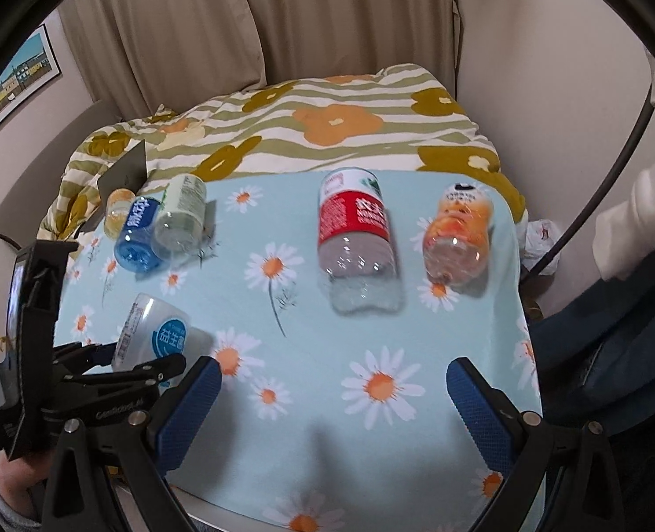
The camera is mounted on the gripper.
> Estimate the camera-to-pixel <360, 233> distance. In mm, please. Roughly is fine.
204
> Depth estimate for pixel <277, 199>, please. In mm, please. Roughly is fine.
332
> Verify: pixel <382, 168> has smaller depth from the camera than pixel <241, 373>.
no
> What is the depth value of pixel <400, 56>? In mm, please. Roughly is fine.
1102
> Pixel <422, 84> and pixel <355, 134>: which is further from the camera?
pixel <422, 84>
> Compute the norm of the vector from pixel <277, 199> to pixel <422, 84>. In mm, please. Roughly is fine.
974
